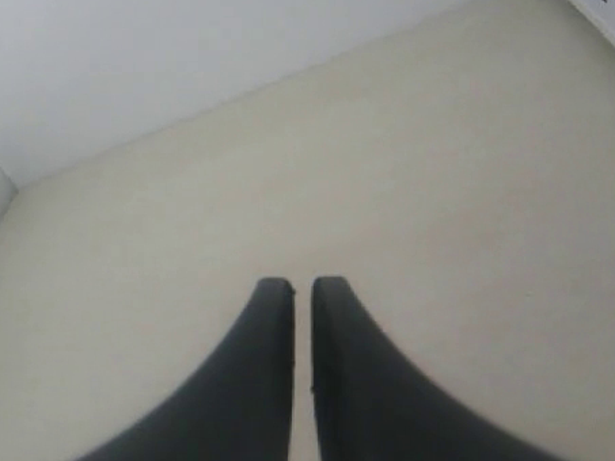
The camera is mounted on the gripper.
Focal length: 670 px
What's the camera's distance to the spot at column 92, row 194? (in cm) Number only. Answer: 66.5
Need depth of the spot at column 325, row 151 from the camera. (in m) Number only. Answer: 0.539
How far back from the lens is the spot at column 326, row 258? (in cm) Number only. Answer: 43.8
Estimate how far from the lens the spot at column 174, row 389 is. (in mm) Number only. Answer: 410
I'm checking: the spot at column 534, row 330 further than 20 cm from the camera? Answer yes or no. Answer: Yes
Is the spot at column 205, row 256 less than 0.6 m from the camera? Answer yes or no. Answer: Yes
